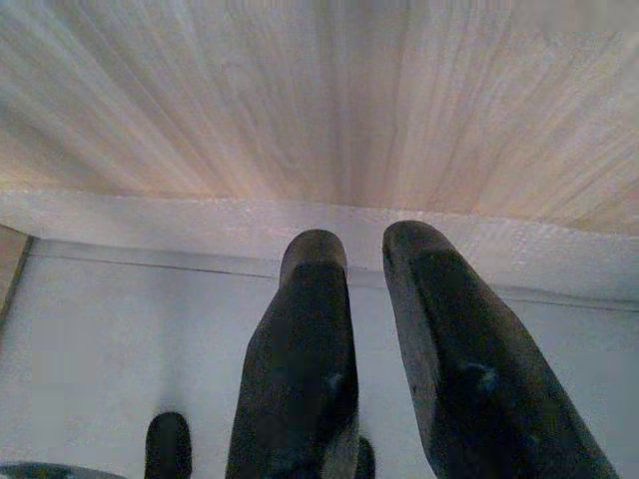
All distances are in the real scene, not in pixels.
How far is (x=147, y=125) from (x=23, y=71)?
3.23 inches

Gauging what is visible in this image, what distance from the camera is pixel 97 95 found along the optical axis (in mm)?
284

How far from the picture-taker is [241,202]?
445mm

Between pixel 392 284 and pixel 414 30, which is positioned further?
pixel 414 30

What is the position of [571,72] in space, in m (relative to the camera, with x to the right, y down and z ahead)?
(0.125, -0.079, 0.198)

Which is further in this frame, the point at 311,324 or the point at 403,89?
the point at 403,89

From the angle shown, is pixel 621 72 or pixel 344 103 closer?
pixel 621 72

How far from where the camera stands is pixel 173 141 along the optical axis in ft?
1.102

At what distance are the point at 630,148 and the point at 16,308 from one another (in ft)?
2.983

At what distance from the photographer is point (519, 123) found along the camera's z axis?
24.3 centimetres

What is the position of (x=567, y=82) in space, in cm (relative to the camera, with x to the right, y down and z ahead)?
(12.8, -7.7, 20.5)

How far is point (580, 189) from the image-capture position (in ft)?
1.023

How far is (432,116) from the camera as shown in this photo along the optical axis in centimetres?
24.8

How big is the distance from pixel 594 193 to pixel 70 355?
790 millimetres

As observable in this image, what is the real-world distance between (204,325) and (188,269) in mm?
107

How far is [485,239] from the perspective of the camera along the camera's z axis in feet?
1.436

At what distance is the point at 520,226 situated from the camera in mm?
396

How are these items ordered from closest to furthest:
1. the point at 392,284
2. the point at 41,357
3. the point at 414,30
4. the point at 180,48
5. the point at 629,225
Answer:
the point at 392,284 → the point at 414,30 → the point at 180,48 → the point at 629,225 → the point at 41,357

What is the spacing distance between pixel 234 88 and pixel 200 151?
0.110m

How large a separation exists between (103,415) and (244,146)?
0.578 meters

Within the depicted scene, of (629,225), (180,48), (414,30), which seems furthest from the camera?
(629,225)

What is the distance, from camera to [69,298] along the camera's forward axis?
72.5 cm

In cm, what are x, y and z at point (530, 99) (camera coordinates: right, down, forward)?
(11.7, -7.4, 22.1)
